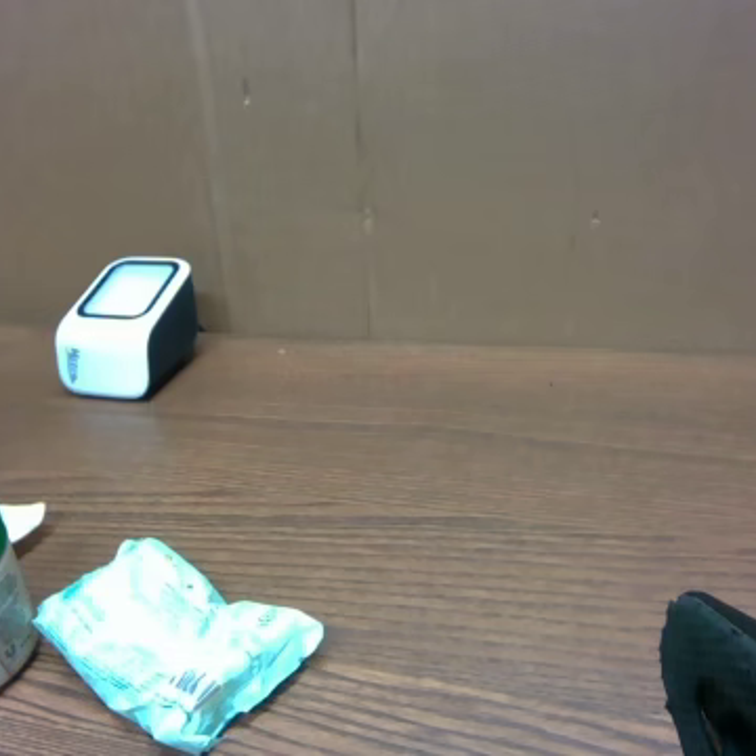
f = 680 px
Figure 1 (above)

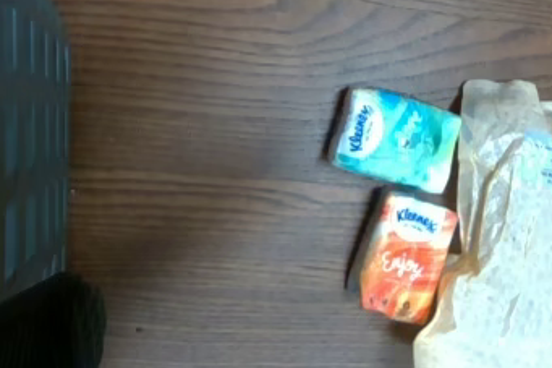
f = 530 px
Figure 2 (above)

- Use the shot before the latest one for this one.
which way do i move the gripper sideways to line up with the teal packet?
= left
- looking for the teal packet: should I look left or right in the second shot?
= right
